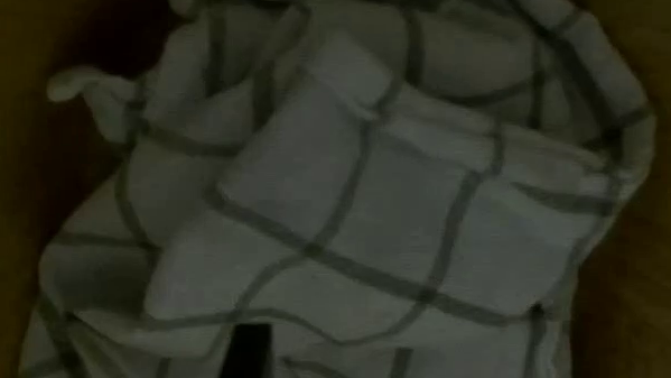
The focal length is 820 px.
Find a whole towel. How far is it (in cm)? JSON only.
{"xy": [381, 129], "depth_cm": 17.8}
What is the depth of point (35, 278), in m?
0.23
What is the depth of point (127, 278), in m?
0.21
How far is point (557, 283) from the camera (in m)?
0.22
